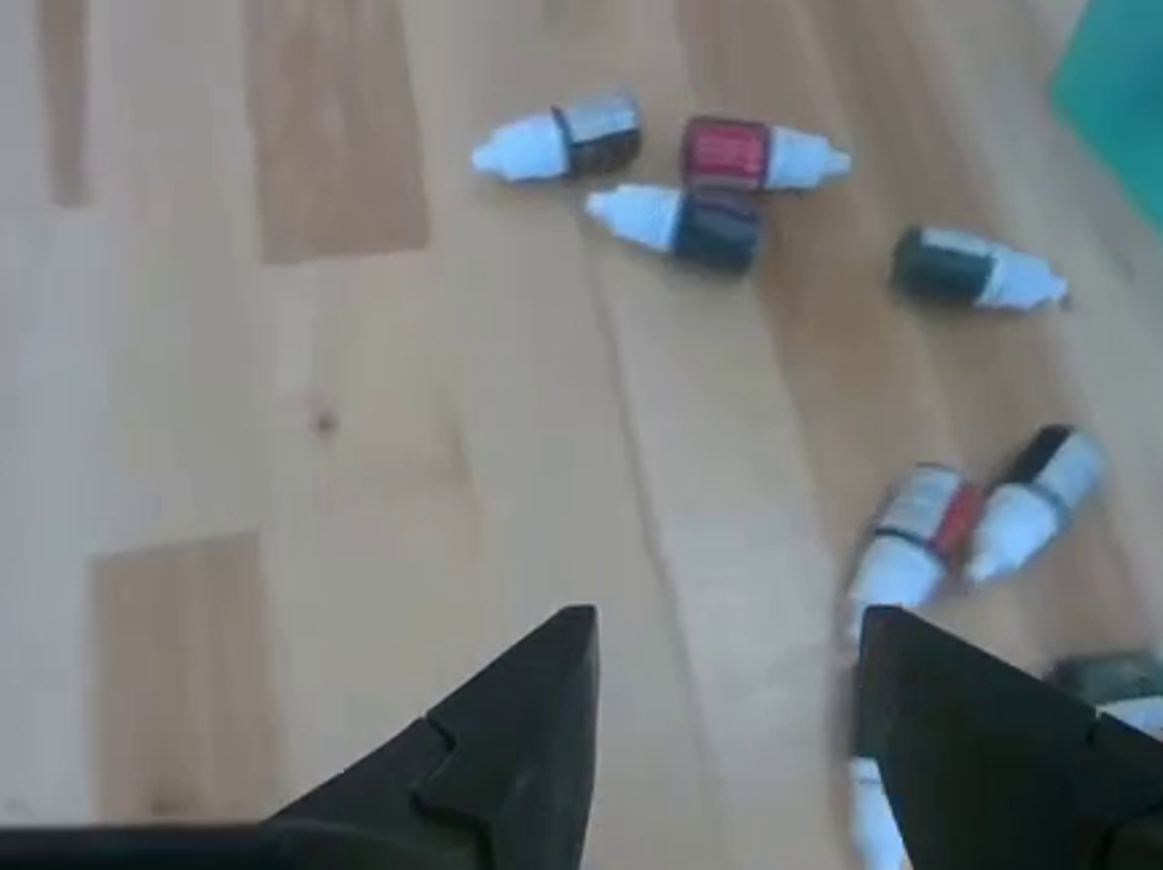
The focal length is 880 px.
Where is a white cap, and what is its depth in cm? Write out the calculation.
Position in the image: (635, 210)
Endpoints: (586, 204), (678, 222)
Size in pixels = sqrt((678 - 586)^2 + (222 - 204)^2) = 94 px
True size ≈ 2.7 cm
Depth = focal length * true size / size in pixels = 880 * 2.7 / 94 = 25.3 cm
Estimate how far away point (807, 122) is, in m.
0.28
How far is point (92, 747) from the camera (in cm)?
18.9
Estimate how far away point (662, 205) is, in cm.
23.7
